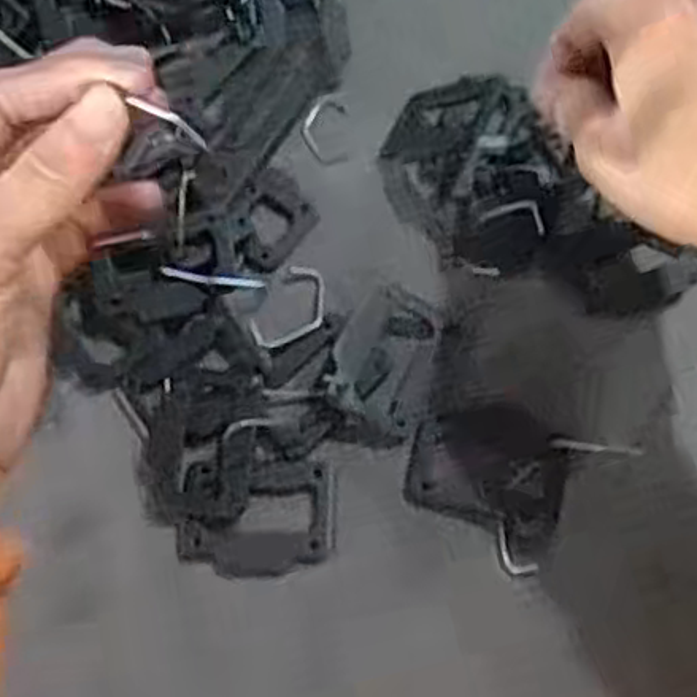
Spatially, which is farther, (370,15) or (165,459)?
(370,15)

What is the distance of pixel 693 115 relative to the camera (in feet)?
0.965

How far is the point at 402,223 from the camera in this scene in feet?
1.360

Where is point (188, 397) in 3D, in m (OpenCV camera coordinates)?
(-0.058, 0.018, 0.387)

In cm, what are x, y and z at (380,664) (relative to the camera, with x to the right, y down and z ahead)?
(1.0, 10.2, 35.1)

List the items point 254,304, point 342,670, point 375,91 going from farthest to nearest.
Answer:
point 375,91
point 254,304
point 342,670

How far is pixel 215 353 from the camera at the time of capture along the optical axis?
1.294 ft

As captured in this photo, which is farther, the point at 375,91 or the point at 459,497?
the point at 375,91

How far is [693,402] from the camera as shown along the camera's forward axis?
382mm

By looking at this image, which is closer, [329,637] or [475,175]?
[329,637]

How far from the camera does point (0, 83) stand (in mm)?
279

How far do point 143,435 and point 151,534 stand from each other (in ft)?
0.119

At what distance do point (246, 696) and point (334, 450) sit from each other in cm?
8.5

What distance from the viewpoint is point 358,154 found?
1.408ft

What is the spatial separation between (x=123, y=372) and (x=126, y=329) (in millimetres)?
16

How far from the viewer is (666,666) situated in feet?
1.134

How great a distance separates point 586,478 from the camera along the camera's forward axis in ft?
1.209

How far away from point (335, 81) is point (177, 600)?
21.9 cm

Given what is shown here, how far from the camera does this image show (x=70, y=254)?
33.8 centimetres

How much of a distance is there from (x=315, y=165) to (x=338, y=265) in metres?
0.047

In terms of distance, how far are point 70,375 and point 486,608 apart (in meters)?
0.169

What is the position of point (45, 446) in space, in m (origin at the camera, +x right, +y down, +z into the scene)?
(-0.108, 0.035, 0.381)

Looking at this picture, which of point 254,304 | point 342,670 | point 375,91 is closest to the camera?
point 342,670
